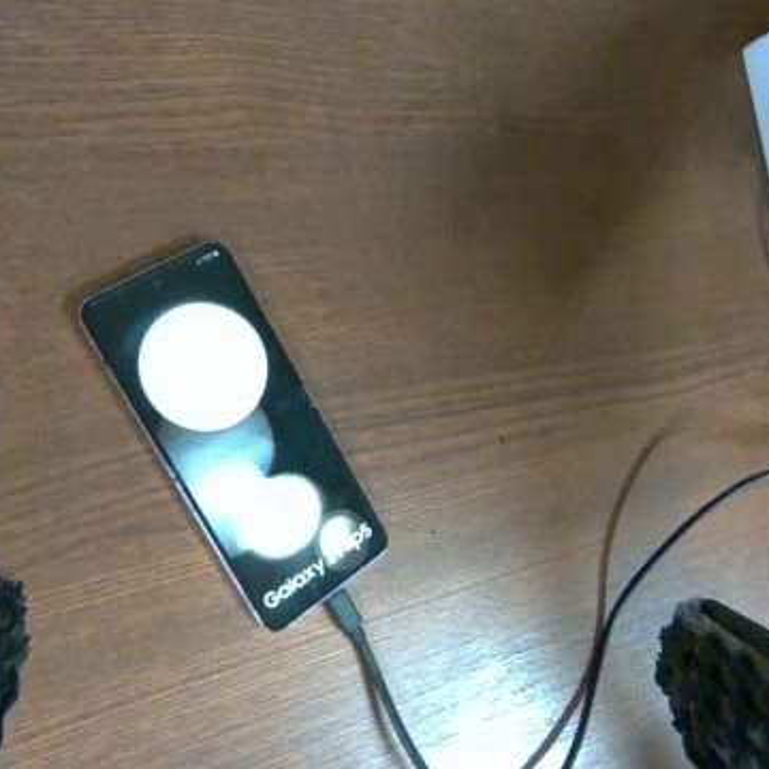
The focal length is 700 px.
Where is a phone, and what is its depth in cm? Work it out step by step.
Pixel: (182, 334)
Opposite edges: (147, 272), (331, 595)
Apparent span = sqrt((331 - 147)^2 + (595 - 272)^2) = 372 px
Real span ≈ 16.6 cm
Distance from the camera = focal length * real span / apparent span = 700 * 16.6 / 372 = 31.2 cm
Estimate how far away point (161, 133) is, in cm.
31.7
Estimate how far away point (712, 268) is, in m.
0.457
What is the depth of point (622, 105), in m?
0.441
